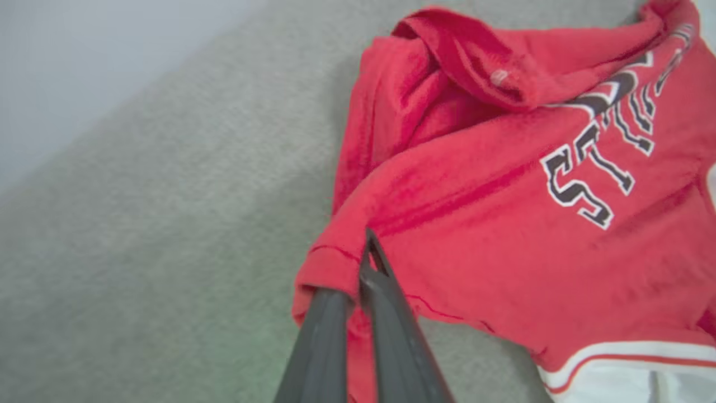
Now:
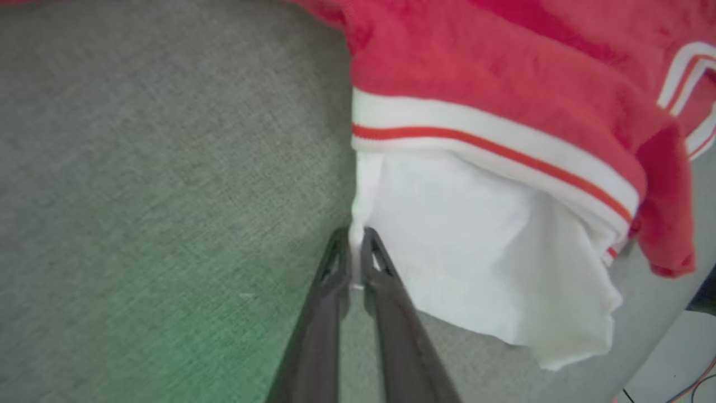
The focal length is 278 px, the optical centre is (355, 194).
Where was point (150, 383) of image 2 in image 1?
out of view
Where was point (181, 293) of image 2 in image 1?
out of view
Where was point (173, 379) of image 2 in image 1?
out of view
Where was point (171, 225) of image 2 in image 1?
out of view
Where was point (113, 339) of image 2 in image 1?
out of view
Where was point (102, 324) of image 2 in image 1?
out of view
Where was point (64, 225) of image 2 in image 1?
out of view
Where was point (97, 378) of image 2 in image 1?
out of view
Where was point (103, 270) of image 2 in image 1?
out of view
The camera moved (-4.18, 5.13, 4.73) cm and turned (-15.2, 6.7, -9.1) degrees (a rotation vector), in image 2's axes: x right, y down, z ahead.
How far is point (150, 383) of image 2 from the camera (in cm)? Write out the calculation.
Same point in image 1: out of view, so can't triangulate
Depth: about 10.0 cm
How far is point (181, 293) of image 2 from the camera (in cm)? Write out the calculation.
Same point in image 1: out of view, so can't triangulate
Depth: about 10.0 cm
